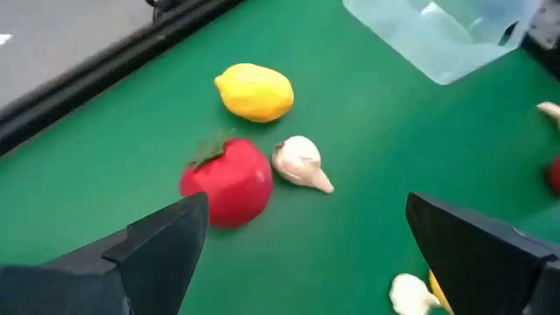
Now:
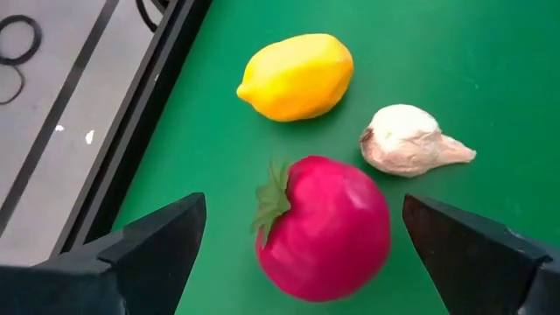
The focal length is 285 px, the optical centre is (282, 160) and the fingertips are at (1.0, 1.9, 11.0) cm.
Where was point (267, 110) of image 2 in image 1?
[228, 100]
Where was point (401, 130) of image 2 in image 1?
[299, 150]
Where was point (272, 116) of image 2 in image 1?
[229, 107]
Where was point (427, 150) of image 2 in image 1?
[308, 170]
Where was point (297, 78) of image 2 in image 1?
[257, 92]
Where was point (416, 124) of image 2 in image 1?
[308, 151]
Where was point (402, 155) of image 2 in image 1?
[293, 164]
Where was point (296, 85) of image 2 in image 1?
[254, 95]
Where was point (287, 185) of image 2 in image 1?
[224, 145]
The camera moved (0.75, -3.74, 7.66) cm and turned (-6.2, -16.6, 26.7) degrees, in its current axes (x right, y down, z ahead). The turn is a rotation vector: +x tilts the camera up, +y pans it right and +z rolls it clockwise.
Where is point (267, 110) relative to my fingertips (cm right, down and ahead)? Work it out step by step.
Same point in image 1: (228, 100)
Lens distortion: small
With the camera's turn undone = (228, 100) rotated by (6.2, 16.6, -26.7) degrees = (280, 82)
Shift in y = 82 - 110 = -28 px
Pixels from centre = 82 - 160 = -78 px
Depth = (focal length * move down - pixels from centre * move ahead) / shift = (285 * (-3.74) - (-78) * 7.66) / (-28) = (-1065.9 - (-597.48)) / (-28) = -468.42 / (-28) = 16.7 cm
Right of the camera = (x - centre x) * depth / focal length = (267 - 282) * 16.7 / 285 = -0.9 cm
Down from the camera = (y - centre y) * depth / focal length = (110 - 160) * 16.7 / 285 = -2.9 cm
Offset = (right, down, depth) - fingertips = (-0.9, -2.9, 16.7) - (1.0, 1.9, 11.0) = (-1.9, -4.8, 5.7) cm
Would the fingertips close on that exact spot? no
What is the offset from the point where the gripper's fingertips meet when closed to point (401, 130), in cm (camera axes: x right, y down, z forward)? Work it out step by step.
Same point in image 1: (299, 150)
Lens distortion: small
With the camera's turn undone = (299, 150) rotated by (6.2, 16.6, -26.7) degrees = (369, 91)
Shift in y = 91 - 130 = -39 px
Pixels from centre = 91 - 160 = -69 px
Depth = (focal length * move down - pixels from centre * move ahead) / shift = (285 * (-3.74) - (-69) * 7.66) / (-39) = (-1065.9 - (-528.54)) / (-39) = -537.36 / (-39) = 13.8 cm
Right of the camera = (x - centre x) * depth / focal length = (401 - 282) * 13.8 / 285 = 5.8 cm
Down from the camera = (y - centre y) * depth / focal length = (130 - 160) * 13.8 / 285 = -1.5 cm
Offset = (right, down, depth) - fingertips = (5.8, -1.5, 13.8) - (1.0, 1.9, 11.0) = (4.8, -3.4, 2.8) cm
Would the fingertips close on that exact spot? no
